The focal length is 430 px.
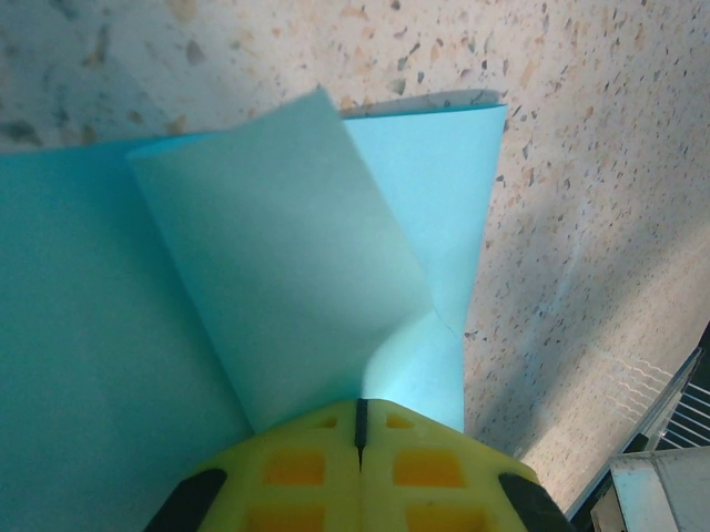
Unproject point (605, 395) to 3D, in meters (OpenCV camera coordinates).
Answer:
(0.159, 0.083, 0.273)

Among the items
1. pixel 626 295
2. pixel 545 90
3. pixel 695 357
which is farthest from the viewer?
pixel 695 357

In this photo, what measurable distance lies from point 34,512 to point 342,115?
0.068m

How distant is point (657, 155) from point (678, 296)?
20.5 centimetres

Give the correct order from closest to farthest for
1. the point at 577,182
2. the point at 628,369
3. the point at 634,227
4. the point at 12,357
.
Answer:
the point at 12,357 → the point at 577,182 → the point at 634,227 → the point at 628,369

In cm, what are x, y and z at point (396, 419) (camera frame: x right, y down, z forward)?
(0.8, 2.9, 8.0)

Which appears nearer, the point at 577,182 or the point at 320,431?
the point at 320,431

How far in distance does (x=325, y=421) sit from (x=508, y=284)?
6.8 centimetres

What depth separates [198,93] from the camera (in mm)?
50

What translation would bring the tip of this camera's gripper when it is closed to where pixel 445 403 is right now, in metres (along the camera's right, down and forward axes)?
(0.024, 0.005, 0.028)

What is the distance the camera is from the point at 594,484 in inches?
15.69

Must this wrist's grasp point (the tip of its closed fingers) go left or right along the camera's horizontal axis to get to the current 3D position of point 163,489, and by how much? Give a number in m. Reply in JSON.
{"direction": "left", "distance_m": 0.032}

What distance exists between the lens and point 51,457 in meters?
0.054

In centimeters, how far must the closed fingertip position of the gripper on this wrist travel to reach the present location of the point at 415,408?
2.2

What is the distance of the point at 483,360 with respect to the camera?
129 millimetres

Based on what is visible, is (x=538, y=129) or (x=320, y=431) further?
(x=538, y=129)

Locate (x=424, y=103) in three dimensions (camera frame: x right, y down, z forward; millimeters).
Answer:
(12, -28, 74)

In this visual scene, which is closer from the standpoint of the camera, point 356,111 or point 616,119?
point 356,111

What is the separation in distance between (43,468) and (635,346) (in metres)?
0.316

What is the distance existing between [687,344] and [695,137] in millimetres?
375

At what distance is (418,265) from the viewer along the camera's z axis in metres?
0.089

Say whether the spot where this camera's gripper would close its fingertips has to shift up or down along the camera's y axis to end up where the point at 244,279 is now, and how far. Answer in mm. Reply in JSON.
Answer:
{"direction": "up", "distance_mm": 32}

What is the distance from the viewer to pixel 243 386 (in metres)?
0.070

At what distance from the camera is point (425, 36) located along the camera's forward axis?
0.224 feet

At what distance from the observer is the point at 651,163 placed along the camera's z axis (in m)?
0.164

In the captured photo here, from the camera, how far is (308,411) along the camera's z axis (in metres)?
0.083
